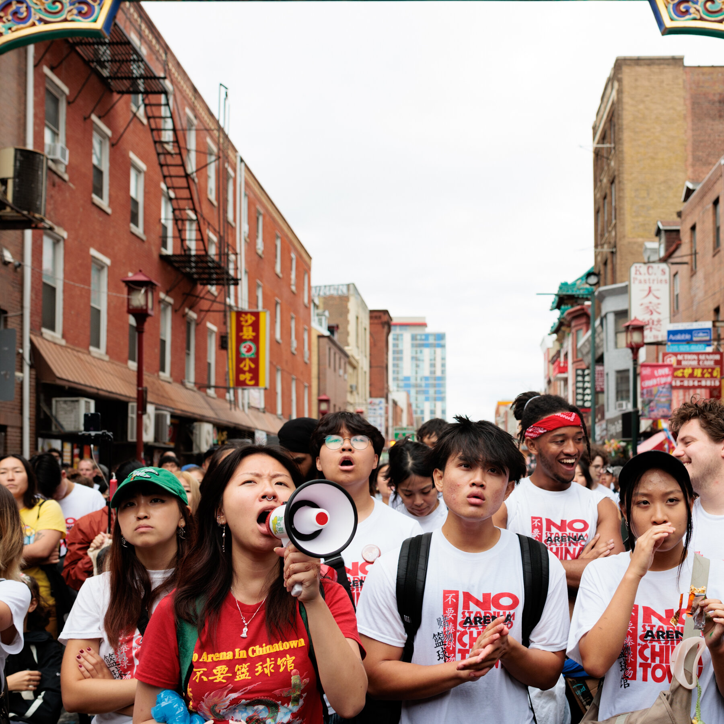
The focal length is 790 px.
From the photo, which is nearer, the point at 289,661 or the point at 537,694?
the point at 289,661

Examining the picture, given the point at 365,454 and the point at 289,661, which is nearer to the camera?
the point at 289,661

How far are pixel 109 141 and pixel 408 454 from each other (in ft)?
47.0

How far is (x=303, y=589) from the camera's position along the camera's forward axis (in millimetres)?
2355

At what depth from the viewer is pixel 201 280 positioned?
23.2m

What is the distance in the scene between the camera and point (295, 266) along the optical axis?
4031 cm

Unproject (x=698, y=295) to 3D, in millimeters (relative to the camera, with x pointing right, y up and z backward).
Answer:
(11670, 2326, -27453)

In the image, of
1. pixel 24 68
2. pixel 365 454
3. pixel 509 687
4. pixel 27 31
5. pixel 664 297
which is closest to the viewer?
pixel 509 687

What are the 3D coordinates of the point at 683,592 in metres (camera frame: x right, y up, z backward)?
(1.33, -0.96, -3.27)

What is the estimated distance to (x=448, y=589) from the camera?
3.25 meters

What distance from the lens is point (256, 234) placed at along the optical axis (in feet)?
106

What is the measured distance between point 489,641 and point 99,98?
16.8 meters

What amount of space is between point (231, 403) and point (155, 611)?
81.3 ft

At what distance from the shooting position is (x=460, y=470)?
3377 millimetres

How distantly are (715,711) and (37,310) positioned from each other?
530 inches

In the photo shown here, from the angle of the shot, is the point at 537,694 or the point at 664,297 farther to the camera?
the point at 664,297

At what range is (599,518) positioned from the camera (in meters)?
4.67

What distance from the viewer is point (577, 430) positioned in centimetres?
483

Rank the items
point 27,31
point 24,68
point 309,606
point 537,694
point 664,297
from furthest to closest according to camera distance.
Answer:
point 664,297
point 24,68
point 27,31
point 537,694
point 309,606

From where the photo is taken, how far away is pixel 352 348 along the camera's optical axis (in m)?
65.4

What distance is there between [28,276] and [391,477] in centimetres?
1009

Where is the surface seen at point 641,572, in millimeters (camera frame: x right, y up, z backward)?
(1090, -820, -3086)

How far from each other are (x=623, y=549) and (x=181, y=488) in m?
2.52
